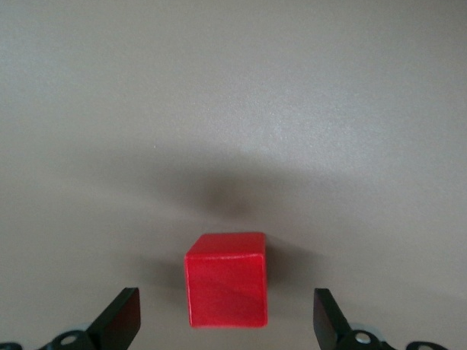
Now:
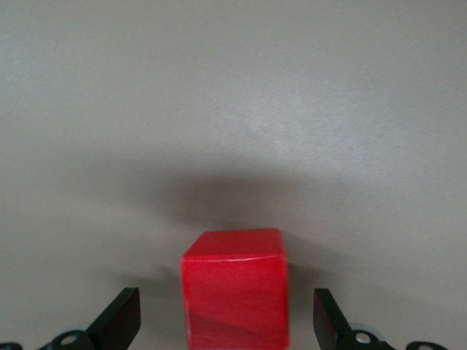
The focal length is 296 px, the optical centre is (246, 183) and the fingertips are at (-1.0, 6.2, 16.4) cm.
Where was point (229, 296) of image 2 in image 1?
[221, 285]
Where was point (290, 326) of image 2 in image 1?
[268, 307]
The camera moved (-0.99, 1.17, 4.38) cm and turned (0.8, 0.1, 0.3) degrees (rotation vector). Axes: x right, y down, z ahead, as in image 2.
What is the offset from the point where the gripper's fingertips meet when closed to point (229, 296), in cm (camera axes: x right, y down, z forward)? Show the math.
In image 1: (221, 285)
Lens distortion: small
Without the rotation = (221, 285) rotated by (-0.8, -0.1, -0.3) degrees = (221, 290)
Disparity in x = 221 − 229 = -8 px, too small to triangulate
Estimated depth ≈ 12.5 cm
Right of the camera = (x − centre x) × depth / focal length = (229 − 246) × 12.5 / 296 = -0.7 cm
Down from the camera = (y − centre y) × depth / focal length = (296 − 183) × 12.5 / 296 = 4.8 cm
Offset = (right, down, depth) − fingertips = (-0.7, 4.8, 12.5) − (-1.0, 6.2, 16.4) = (0.3, -1.4, -3.9) cm
Between the fingers? maybe
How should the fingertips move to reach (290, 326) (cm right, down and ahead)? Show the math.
In image 1: (268, 307)
Lens distortion: small
Without the rotation = (268, 307) rotated by (-0.8, -0.1, -0.3) degrees = (268, 312)
Disparity in x = 268 − 290 = -22 px
Pixels from centre = 268 − 246 = 22 px
Depth = (focal length × move right − pixels from centre × move ahead) / disparity = (296 × (-0.99) − 22 × 4.38) / (-22) = (-293.04 − 96.36) / (-22) = -389.4 / (-22) = 17.7 cm
Right of the camera = (x − centre x) × depth / focal length = (290 − 246) × 17.7 / 296 = 2.6 cm
Down from the camera = (y − centre y) × depth / focal length = (326 − 183) × 17.7 / 296 = 8.6 cm
Offset = (right, down, depth) − fingertips = (2.6, 8.6, 17.7) − (-1.0, 6.2, 16.4) = (3.6, 2.4, 1.3) cm
Between the fingers? no
